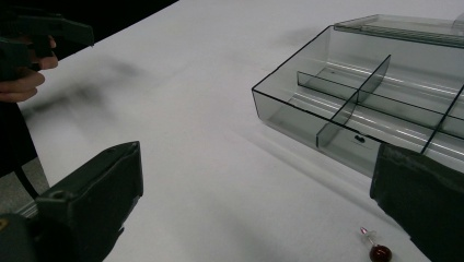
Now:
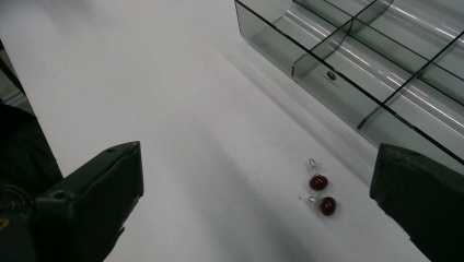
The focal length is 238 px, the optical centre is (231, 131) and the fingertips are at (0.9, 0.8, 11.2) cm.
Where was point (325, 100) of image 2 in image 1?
[356, 165]
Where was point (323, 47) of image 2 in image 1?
[339, 117]
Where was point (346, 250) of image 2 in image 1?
out of view
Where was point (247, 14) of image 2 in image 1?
[264, 98]
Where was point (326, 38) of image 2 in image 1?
[339, 110]
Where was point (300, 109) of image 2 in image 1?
[332, 178]
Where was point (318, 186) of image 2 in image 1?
[383, 259]
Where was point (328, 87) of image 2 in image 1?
[355, 153]
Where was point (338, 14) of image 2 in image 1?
[343, 89]
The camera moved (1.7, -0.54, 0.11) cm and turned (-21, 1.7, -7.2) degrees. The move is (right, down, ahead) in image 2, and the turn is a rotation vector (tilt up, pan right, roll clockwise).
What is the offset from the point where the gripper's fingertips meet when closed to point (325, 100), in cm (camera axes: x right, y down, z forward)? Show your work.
Same point in image 1: (356, 165)
Lens distortion: small
With the camera's turn undone = (356, 165) rotated by (21, -1.7, 7.2) degrees = (348, 92)
Shift in x = 348 - 325 = 23 px
Pixels from centre = 348 - 231 = 117 px
Depth = (focal length * move right - pixels from centre * move ahead) / shift = (238 * 1.7 - 117 * 0.11) / 23 = (404.6 - 12.87) / 23 = 391.73 / 23 = 17.0 cm
Right of the camera = (x - centre x) * depth / focal length = (325 - 231) * 17.0 / 238 = 6.7 cm
Down from the camera = (y - centre y) * depth / focal length = (100 - 131) * 17.0 / 238 = -2.2 cm
Offset = (right, down, depth) - fingertips = (6.7, -2.2, 17.0) - (0.9, 0.8, 11.2) = (5.8, -3.0, 5.8) cm
Is that point where the fingertips would close? no
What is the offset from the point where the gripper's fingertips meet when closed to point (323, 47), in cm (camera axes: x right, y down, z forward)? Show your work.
Same point in image 1: (339, 117)
Lens distortion: small
With the camera's turn undone = (339, 117) rotated by (21, -1.7, 7.2) degrees = (346, 39)
Shift in x = 346 - 323 = 23 px
Pixels from centre = 346 - 231 = 115 px
Depth = (focal length * move right - pixels from centre * move ahead) / shift = (238 * 1.7 - 115 * 0.11) / 23 = (404.6 - 12.65) / 23 = 391.95 / 23 = 17.0 cm
Right of the camera = (x - centre x) * depth / focal length = (323 - 231) * 17.0 / 238 = 6.6 cm
Down from the camera = (y - centre y) * depth / focal length = (47 - 131) * 17.0 / 238 = -6.0 cm
Offset = (right, down, depth) - fingertips = (6.6, -6.0, 17.0) - (0.9, 0.8, 11.2) = (5.7, -6.8, 5.8) cm
Is that point where the fingertips would close? no
